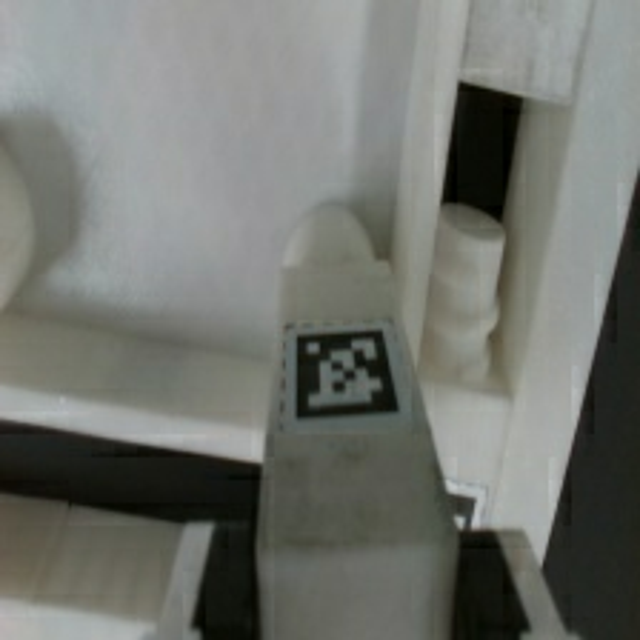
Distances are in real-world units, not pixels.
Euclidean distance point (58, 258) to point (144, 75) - 46 millimetres.
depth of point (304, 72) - 137 millimetres.
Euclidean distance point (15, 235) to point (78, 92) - 30 millimetres.
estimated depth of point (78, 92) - 137 millimetres.
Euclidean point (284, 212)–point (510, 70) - 70 millimetres.
